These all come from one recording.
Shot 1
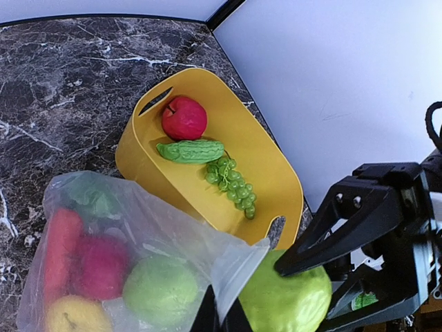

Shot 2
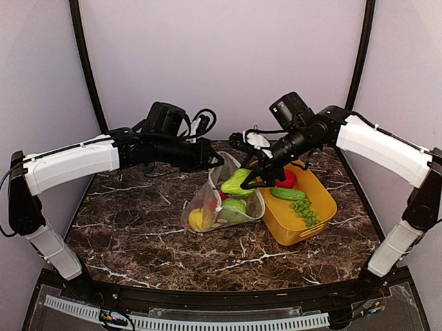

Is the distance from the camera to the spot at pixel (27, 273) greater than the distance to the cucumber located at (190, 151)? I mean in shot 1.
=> nope
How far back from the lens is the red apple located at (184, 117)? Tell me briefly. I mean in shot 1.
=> About 37.3 cm from the camera.
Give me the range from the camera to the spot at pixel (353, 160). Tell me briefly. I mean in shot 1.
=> I'd estimate 59.2 cm.
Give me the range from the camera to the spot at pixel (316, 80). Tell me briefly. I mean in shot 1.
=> About 58.4 cm.
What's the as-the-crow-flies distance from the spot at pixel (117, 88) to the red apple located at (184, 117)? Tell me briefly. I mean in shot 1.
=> Looks like 13.8 cm.
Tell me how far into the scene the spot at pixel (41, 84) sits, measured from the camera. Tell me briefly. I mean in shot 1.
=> Looks like 29.0 cm.
